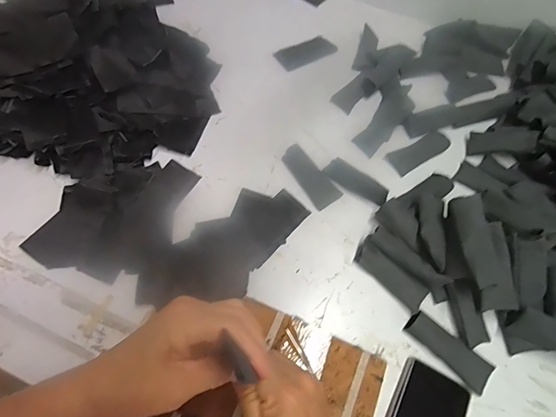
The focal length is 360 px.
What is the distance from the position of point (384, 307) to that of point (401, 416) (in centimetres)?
12.1

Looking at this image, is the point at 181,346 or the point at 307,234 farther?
the point at 307,234

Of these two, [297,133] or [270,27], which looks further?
[270,27]

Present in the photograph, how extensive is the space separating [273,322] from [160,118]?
34.5cm

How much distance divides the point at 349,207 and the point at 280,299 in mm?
169

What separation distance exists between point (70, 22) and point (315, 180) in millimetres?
413

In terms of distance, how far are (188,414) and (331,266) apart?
23.8 cm

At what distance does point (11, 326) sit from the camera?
0.412 metres

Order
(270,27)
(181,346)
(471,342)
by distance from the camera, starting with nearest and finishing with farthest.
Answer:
(181,346) < (471,342) < (270,27)

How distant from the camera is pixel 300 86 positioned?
631 mm

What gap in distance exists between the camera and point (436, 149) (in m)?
0.579

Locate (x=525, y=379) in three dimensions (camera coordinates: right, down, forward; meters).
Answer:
(0.296, 0.205, 0.426)

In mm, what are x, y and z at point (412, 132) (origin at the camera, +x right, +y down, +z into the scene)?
(224, -126, 590)

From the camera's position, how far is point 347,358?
409 mm

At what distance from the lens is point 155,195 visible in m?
0.499

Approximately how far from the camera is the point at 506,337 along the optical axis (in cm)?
44.0

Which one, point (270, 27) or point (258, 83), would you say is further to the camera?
point (270, 27)

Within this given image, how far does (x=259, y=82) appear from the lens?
0.634 m

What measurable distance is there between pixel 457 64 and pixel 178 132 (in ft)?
1.744

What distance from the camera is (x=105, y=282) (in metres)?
0.440

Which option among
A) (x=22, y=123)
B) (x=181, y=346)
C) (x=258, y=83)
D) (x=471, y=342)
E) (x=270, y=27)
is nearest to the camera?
(x=181, y=346)

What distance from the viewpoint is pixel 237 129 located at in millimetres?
576

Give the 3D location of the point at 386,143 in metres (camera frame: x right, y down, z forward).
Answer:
(0.176, -0.105, 0.577)
